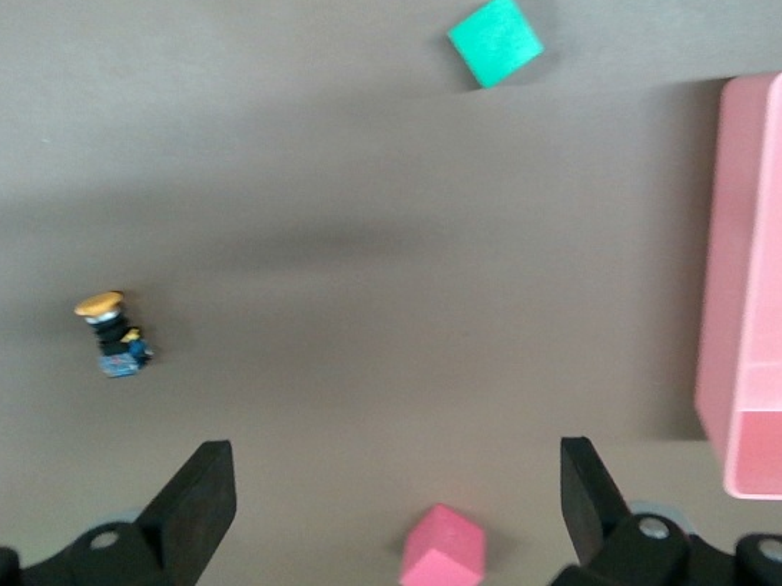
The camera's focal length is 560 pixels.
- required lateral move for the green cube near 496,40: Right
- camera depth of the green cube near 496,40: 386 mm
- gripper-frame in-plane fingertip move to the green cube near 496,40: 56 mm right and 175 mm up
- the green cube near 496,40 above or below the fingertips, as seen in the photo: Above
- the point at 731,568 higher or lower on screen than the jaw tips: Lower
